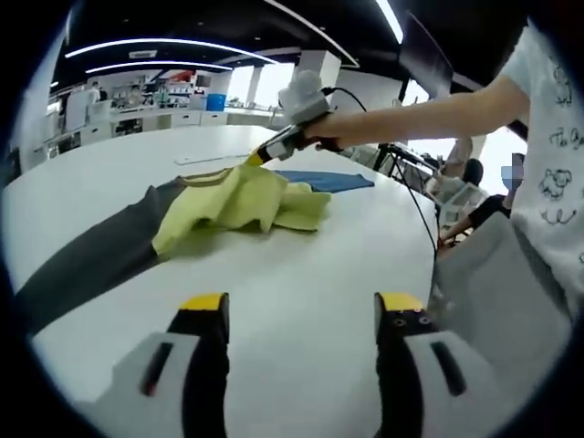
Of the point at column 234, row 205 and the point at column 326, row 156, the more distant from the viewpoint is the point at column 326, row 156.
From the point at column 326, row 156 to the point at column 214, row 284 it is 0.74 metres.
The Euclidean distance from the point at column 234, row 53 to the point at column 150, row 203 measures 7.03 metres.
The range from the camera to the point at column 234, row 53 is 4.47 metres.
